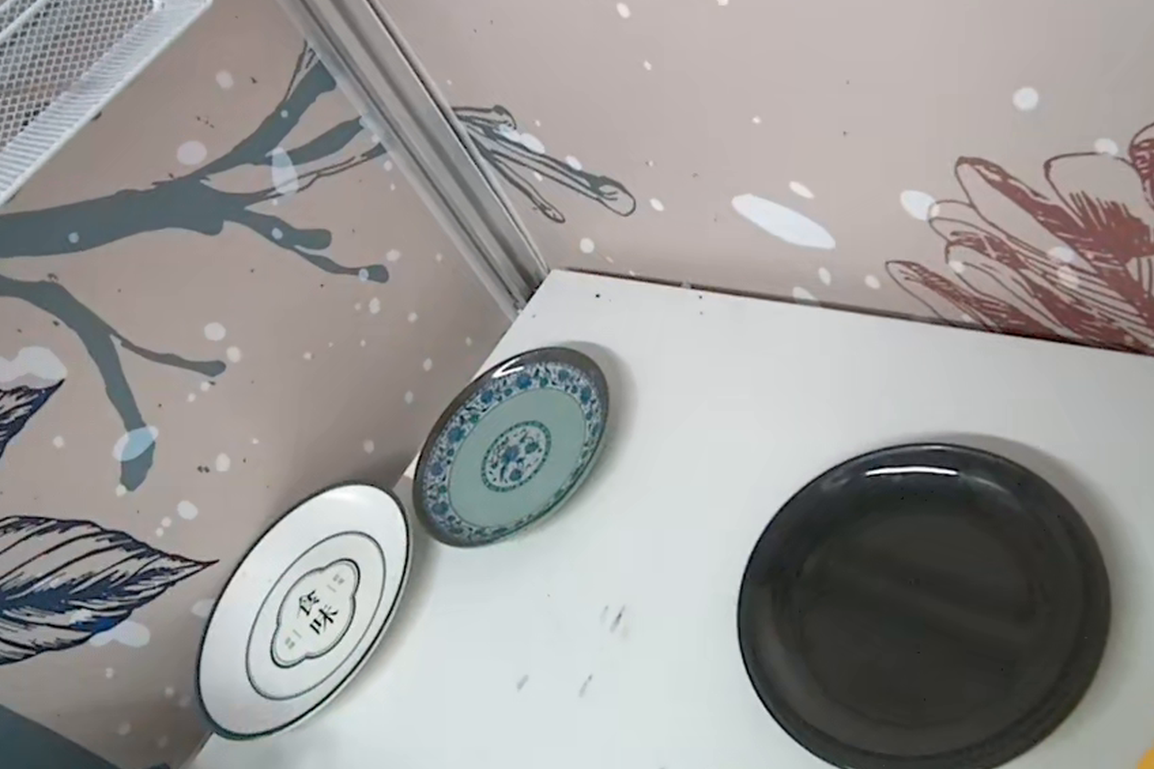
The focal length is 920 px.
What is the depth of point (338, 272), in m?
0.691
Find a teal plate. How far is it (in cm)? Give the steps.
Location: (510, 447)
Edges: (427, 531), (597, 362)
Span in pixels = sqrt((597 - 427)^2 + (531 - 362)^2) = 240 px
True span ≈ 15.4 cm
Depth = focal length * true span / span in pixels = 920 * 15.4 / 240 = 59.0 cm
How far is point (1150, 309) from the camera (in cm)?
42.8
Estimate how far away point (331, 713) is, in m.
0.560
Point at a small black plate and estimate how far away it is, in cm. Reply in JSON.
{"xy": [928, 606], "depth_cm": 40.1}
